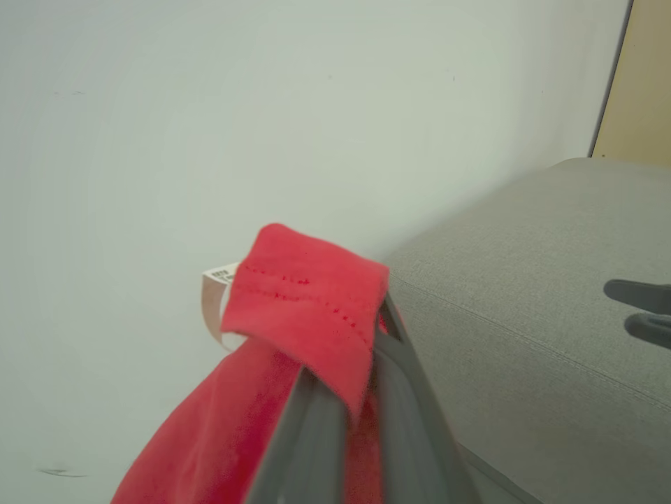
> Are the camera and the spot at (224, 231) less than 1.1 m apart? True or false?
True
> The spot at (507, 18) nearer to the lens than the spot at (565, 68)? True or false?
True
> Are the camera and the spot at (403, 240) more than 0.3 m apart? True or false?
True
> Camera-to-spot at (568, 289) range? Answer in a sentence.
I'd say 0.408 m.
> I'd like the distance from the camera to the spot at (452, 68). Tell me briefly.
About 0.641 m.
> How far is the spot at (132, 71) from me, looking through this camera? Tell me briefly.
0.342 m.
